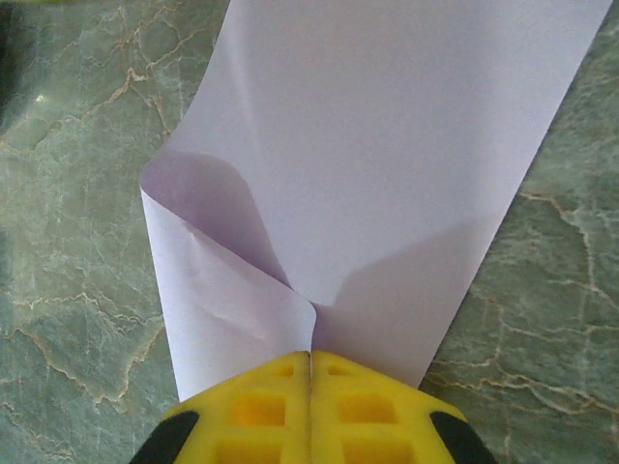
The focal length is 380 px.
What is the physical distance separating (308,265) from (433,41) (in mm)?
59

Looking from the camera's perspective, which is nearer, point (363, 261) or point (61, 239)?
point (363, 261)

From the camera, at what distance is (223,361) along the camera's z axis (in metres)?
0.109

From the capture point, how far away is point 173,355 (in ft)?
0.403

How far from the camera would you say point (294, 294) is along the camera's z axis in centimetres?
9.7

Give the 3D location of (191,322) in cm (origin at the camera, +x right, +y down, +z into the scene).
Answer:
(-3.7, 2.9, 11.6)

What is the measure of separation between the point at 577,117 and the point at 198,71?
0.350 ft

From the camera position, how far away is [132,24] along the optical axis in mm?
145

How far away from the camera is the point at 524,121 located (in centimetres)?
7.3

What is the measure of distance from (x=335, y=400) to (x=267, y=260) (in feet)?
0.146

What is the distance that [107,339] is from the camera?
0.479ft

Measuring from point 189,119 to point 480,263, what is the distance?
9.9 centimetres

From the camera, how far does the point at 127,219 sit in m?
0.142

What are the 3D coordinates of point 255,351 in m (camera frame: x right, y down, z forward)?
(-0.016, 0.033, 0.103)

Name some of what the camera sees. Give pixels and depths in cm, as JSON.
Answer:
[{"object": "desk", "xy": [68, 193], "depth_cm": 16.7}]

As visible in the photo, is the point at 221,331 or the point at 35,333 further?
the point at 35,333

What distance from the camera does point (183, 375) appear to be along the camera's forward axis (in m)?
0.119

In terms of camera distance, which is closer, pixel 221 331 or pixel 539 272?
pixel 539 272
